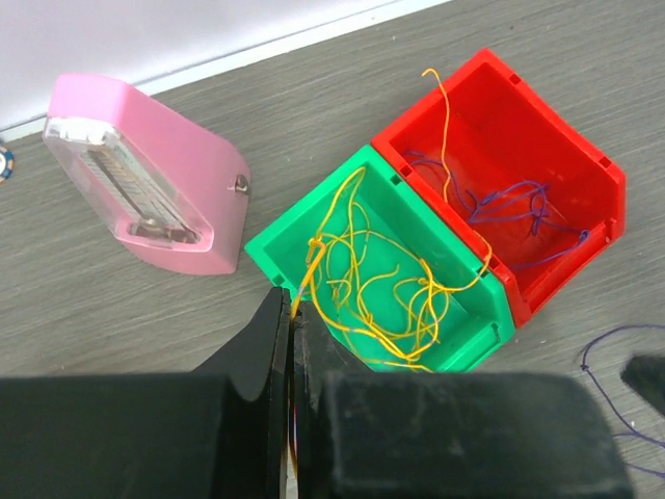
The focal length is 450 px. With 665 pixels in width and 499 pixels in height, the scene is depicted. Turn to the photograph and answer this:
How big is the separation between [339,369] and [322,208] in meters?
0.257

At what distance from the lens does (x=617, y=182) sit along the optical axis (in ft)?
1.090

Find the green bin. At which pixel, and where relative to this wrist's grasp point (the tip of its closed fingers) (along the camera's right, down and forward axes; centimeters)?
[271,253], offset (-3.1, -1.6, 17.8)

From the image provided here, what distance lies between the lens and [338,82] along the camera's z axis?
42.8cm

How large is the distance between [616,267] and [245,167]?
0.331 metres

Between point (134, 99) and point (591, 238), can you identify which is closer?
point (134, 99)

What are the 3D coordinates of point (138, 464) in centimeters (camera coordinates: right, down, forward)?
(-1.3, 1.4, 2.9)

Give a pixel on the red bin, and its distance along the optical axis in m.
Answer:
(611, 191), 0.341 m

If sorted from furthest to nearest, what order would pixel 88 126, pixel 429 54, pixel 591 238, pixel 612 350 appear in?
pixel 429 54 > pixel 612 350 > pixel 591 238 > pixel 88 126

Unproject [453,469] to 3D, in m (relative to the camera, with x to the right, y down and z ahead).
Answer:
(0.008, 0.015, 0.031)

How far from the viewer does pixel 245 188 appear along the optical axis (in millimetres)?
372

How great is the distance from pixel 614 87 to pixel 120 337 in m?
0.502

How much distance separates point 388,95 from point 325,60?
6.9 centimetres

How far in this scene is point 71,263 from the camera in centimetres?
39.3

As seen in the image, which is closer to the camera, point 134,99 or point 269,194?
point 134,99

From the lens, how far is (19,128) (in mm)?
424

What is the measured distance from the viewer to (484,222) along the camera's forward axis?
403mm

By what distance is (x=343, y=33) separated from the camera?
1.437ft

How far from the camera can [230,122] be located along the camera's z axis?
420 millimetres
